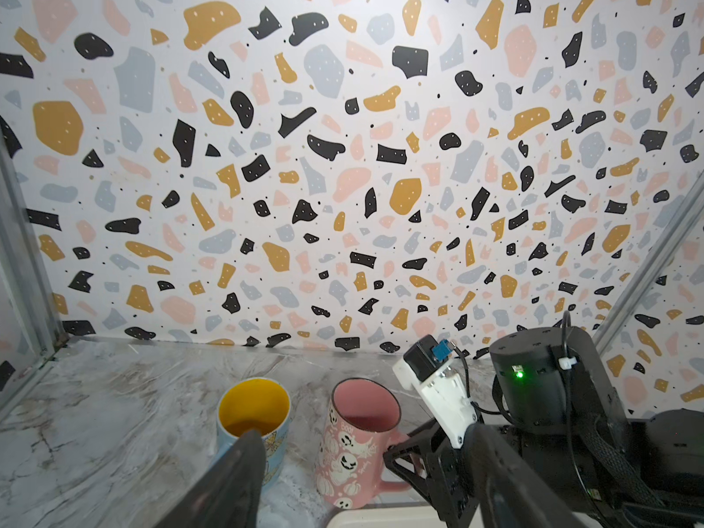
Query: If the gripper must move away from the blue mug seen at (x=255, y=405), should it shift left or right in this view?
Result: right
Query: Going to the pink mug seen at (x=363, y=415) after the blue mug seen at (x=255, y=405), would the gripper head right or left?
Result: right
